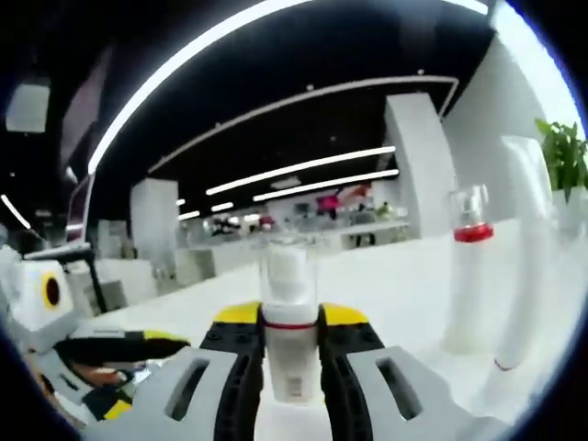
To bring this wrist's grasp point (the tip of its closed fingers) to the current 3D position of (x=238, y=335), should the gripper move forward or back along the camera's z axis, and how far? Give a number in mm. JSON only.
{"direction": "back", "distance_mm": 56}

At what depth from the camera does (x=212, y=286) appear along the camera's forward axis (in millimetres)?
607

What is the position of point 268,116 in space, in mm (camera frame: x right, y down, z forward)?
(-374, -1636, 2775)

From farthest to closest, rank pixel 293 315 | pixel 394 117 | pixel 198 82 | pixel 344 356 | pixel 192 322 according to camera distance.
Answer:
pixel 394 117, pixel 198 82, pixel 192 322, pixel 293 315, pixel 344 356

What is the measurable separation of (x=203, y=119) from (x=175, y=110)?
51.9 cm

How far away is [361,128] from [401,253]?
3257mm

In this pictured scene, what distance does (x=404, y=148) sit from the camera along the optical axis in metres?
2.16

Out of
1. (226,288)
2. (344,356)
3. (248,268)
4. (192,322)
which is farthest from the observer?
(248,268)

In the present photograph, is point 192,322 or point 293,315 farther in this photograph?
point 192,322

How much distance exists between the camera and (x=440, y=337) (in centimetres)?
15.4

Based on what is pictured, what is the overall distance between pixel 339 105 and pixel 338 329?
10.397 feet

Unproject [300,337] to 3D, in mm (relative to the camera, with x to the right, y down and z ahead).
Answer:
(4, 61, 87)

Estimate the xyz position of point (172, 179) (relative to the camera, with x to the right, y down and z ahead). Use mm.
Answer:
(-3144, -1046, 4355)

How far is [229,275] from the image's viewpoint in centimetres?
76.2

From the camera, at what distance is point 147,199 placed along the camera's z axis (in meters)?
3.56

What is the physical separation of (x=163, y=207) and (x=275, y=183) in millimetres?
2987

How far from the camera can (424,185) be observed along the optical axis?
204.4cm

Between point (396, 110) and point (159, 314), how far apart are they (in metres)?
3.05

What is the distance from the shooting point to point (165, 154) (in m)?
3.34

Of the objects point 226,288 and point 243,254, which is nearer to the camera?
point 226,288

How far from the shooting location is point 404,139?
2.12 metres

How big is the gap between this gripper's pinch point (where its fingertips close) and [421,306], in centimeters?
25.0

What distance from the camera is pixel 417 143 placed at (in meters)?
2.05

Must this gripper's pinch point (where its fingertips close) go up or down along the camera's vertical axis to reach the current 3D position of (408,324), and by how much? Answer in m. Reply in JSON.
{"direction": "down", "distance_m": 0.094}

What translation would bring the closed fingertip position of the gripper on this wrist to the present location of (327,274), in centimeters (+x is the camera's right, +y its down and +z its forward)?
(9.9, 11.6, 46.3)

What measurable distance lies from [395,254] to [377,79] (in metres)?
2.42

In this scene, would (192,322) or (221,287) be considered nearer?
(192,322)
